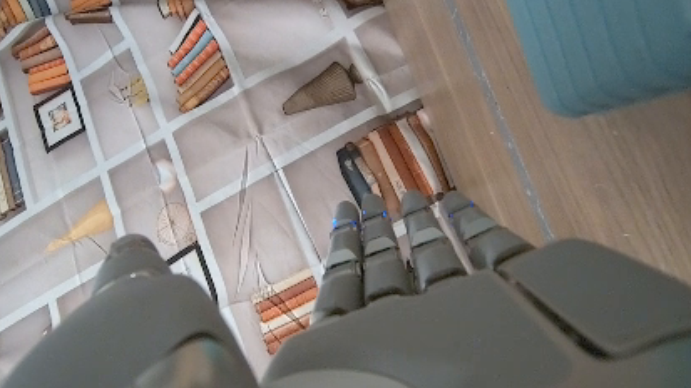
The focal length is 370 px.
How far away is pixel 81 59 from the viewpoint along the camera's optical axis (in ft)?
2.383

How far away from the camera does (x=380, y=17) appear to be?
0.625 m

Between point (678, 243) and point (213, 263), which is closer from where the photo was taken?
point (678, 243)

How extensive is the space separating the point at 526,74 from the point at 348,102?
1.234ft

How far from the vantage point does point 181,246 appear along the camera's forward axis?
0.599 metres

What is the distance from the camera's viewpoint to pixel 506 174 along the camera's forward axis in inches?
13.28

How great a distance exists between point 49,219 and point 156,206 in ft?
0.747

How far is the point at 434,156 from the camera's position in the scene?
1.849ft

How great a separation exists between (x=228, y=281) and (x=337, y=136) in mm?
270

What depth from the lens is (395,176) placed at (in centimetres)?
55.9

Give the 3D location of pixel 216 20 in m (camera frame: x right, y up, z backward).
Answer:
(-0.237, 0.291, -0.679)

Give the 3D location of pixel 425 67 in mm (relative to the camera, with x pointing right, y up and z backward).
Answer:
(103, 150, -490)

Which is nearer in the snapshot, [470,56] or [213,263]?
[470,56]

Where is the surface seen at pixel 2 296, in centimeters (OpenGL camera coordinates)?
(-62.8, -17.3, -65.2)

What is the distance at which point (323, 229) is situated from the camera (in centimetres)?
55.9

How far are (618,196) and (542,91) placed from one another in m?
0.101

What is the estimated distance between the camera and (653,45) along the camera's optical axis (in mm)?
83

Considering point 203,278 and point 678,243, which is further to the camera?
point 203,278

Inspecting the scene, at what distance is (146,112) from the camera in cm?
66.6

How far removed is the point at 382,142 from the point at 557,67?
1.499 feet

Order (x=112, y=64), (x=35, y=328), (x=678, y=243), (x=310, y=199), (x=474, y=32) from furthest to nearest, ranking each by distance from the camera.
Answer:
(x=112, y=64) > (x=35, y=328) > (x=310, y=199) > (x=474, y=32) > (x=678, y=243)

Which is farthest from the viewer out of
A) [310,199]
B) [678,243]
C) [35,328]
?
[35,328]

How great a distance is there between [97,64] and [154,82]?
0.475ft
